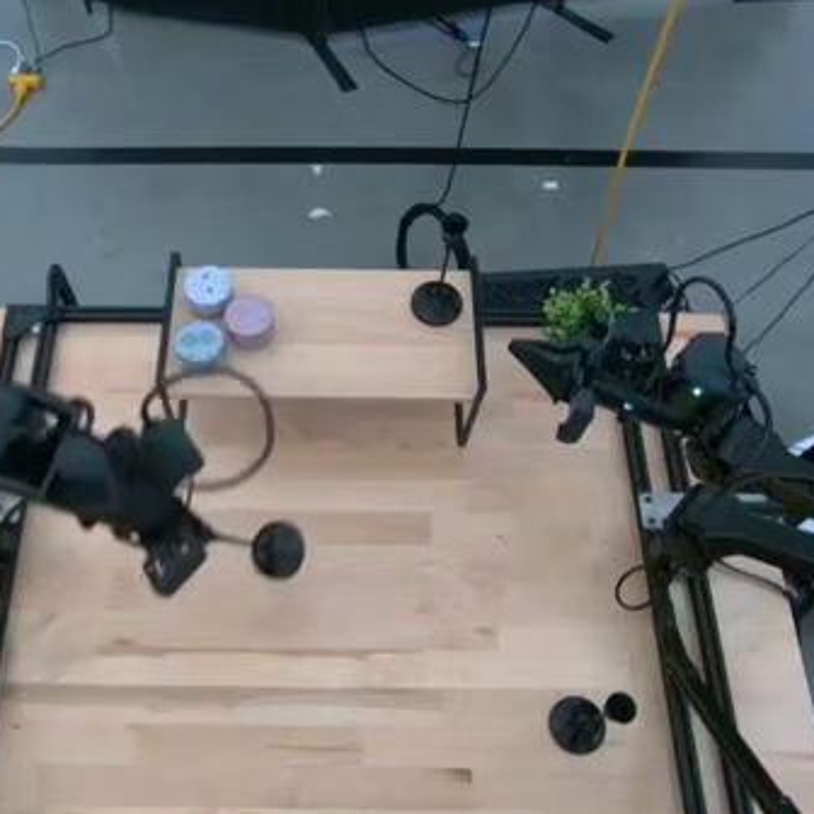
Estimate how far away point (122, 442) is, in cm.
56.3
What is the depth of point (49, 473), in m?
0.572
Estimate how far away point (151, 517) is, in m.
0.682
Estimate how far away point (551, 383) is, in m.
0.825
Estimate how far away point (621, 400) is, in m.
0.805
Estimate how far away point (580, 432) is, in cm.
76.6
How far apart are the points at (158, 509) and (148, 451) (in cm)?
12.7
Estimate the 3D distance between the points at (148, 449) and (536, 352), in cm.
43.8
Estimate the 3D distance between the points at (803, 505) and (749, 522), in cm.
12.6
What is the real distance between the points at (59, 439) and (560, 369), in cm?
51.5
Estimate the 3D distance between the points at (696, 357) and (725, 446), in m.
0.117
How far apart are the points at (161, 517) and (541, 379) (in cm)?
42.6
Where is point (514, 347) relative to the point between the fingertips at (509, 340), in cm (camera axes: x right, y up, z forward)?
0.4, -0.8, -0.4
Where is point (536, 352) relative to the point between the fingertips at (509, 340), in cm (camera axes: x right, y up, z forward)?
2.4, -1.5, -1.6
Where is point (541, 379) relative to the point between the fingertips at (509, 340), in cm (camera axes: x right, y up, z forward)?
3.4, -4.2, -0.1
